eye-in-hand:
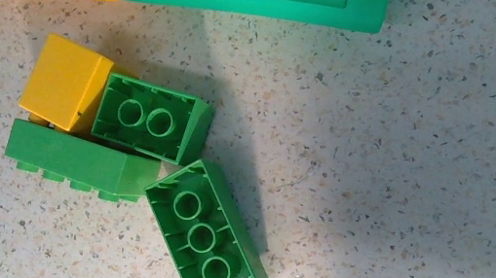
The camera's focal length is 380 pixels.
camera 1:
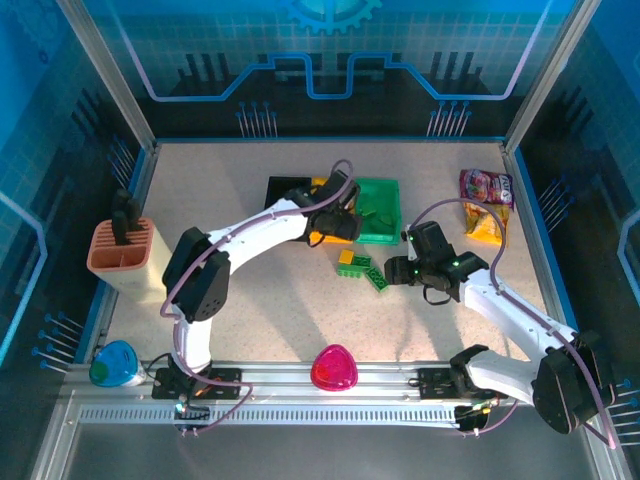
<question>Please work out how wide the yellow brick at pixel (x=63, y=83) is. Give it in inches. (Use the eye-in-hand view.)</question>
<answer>1.3 inches</answer>
